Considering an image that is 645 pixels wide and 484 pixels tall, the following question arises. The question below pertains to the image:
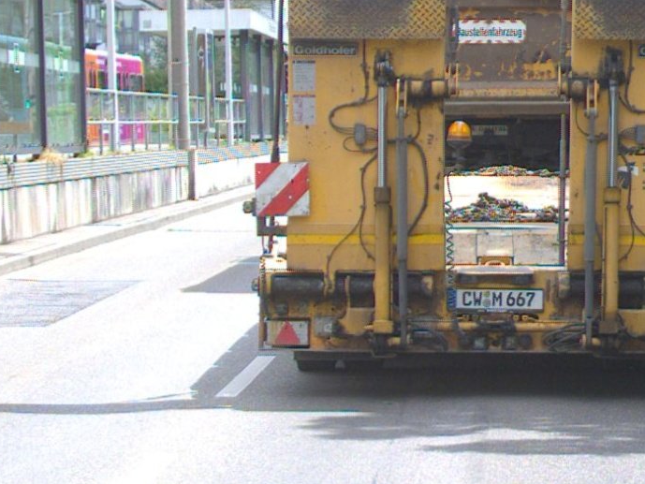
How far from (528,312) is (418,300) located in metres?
0.62

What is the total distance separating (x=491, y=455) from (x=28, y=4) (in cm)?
2108

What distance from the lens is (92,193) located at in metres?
38.8

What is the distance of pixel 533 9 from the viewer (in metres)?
27.6

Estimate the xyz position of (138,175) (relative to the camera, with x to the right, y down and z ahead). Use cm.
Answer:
(-248, -89, 4337)

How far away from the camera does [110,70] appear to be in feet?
137

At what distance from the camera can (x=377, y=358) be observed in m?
16.8

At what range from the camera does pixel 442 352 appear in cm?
1676

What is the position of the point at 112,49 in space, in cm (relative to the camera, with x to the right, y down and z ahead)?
(-272, -248, 4186)

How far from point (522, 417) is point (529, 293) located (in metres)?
0.75

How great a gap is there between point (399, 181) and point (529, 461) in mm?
2660

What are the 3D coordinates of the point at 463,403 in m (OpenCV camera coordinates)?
(0.75, 0.85, 17.13)

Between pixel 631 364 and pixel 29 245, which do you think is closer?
pixel 631 364

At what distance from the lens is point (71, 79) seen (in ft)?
125

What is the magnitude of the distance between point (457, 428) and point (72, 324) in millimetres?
8068

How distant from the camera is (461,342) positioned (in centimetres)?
1665

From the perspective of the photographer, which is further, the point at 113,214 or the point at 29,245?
the point at 113,214

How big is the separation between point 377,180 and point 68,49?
2198cm

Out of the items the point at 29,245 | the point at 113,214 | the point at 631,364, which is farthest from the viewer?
the point at 113,214

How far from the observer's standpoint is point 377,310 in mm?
16804

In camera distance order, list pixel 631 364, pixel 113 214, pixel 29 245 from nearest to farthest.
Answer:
1. pixel 631 364
2. pixel 29 245
3. pixel 113 214

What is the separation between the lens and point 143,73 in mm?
45500
